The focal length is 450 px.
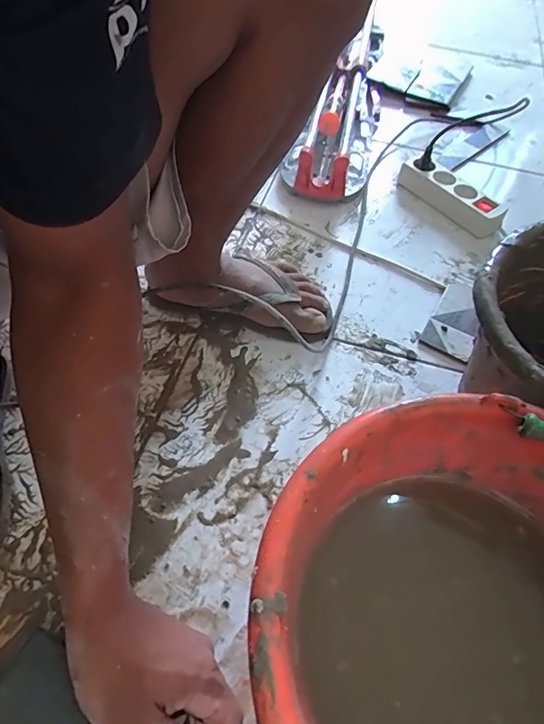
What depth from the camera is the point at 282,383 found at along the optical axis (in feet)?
1.787

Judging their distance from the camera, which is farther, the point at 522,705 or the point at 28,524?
the point at 28,524

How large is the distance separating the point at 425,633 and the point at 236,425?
273mm

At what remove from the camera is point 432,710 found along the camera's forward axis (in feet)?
0.958

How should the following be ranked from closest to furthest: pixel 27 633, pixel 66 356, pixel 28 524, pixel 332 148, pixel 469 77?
pixel 66 356
pixel 27 633
pixel 28 524
pixel 332 148
pixel 469 77

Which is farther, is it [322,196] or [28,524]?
[322,196]

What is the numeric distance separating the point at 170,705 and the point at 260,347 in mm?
378

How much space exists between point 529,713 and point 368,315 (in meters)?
0.435

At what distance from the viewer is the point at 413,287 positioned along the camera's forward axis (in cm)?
64.9

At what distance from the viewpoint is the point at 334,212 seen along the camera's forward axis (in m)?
0.750

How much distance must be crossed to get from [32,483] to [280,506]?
12.59 inches

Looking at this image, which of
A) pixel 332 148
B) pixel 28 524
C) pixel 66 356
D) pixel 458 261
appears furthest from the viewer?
pixel 332 148

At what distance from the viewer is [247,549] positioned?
1.430 feet

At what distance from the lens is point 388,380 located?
55.8 centimetres

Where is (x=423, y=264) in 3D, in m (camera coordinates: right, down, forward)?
(0.223, -0.144, 0.659)

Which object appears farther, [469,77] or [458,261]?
[469,77]

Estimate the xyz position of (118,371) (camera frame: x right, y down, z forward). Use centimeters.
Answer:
(-10.7, 0.7, 31.4)

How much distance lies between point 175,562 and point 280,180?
0.609 m

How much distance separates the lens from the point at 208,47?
276 millimetres

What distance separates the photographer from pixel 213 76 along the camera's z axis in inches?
11.50

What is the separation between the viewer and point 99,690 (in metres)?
0.274

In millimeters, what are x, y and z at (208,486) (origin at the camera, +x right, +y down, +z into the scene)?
(-66, 130, 467)

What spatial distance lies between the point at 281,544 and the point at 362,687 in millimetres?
134
